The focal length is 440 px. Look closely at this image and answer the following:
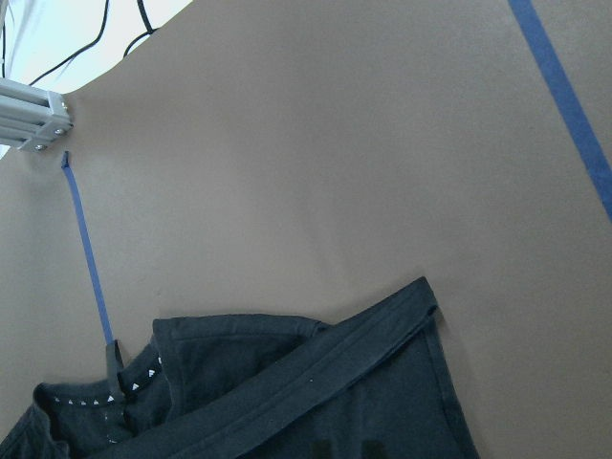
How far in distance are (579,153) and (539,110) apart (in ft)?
0.105

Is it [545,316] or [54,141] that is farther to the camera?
[54,141]

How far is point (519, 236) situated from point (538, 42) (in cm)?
10.9

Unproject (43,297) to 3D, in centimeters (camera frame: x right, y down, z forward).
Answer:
(-26.9, 7.1, 45.1)

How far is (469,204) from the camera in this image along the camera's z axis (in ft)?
0.856

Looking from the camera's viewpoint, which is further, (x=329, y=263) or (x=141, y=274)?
(x=141, y=274)

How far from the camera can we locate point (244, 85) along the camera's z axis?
34.1 centimetres

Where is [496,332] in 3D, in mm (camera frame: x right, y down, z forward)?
(108, 60, 252)

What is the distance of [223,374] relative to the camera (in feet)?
1.102

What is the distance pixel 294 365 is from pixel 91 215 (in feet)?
0.823

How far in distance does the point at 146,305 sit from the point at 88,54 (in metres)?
0.399

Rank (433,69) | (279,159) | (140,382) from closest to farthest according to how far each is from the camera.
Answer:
(433,69), (279,159), (140,382)

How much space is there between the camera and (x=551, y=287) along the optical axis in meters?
0.240

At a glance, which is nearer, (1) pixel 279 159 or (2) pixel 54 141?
(1) pixel 279 159

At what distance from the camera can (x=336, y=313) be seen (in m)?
0.299

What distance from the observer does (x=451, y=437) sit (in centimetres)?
25.9

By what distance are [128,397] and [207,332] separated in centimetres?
11.0

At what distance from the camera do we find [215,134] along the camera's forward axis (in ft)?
1.156

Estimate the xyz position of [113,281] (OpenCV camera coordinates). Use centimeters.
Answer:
(-17.6, 4.9, 40.2)

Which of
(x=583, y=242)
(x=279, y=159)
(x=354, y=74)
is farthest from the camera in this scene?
(x=279, y=159)

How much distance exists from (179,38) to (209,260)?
190 mm

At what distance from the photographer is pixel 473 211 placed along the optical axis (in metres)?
0.260

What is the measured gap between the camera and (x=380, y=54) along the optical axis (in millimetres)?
290
